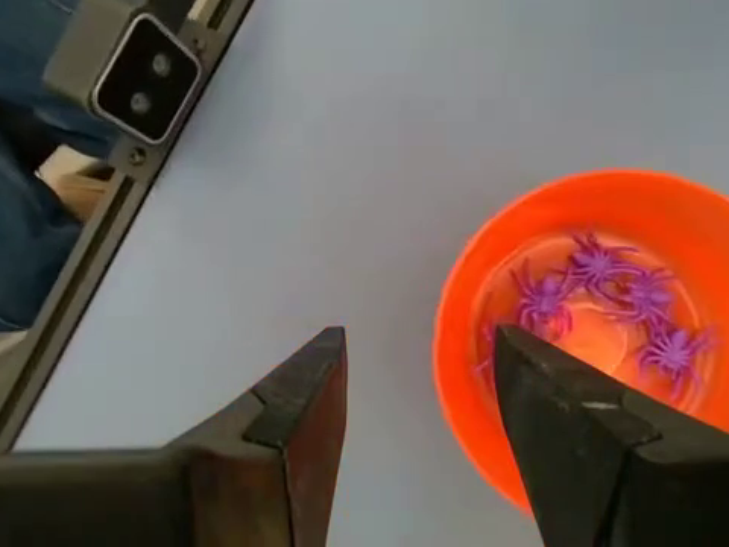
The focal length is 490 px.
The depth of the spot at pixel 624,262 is 19 cm.
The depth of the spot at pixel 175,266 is 23 cm.
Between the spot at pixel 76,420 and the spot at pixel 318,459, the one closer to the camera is the spot at pixel 318,459.
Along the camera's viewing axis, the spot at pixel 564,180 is 16 cm out.
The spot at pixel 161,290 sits 23 cm from the camera.
